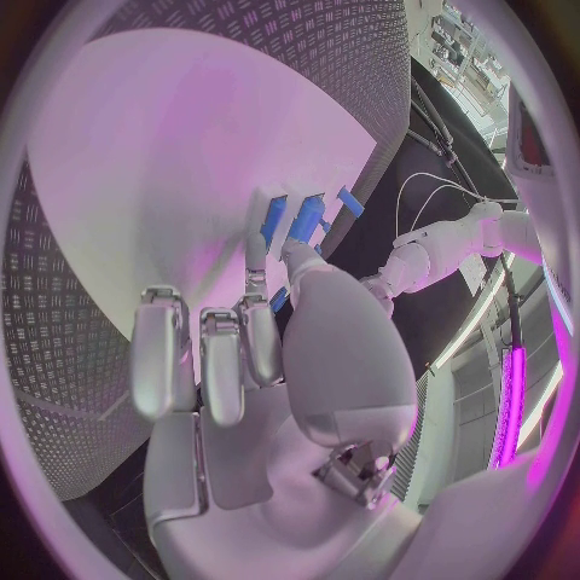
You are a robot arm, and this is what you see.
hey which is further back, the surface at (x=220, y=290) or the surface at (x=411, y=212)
the surface at (x=411, y=212)
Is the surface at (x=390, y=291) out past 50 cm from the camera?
no
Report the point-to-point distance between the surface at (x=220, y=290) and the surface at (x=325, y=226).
16.3 cm
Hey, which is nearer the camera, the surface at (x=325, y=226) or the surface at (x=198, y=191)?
the surface at (x=198, y=191)
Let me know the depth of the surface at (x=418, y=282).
29.9 cm
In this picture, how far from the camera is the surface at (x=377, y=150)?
27.3 cm
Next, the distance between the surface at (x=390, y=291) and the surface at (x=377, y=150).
25.2 cm
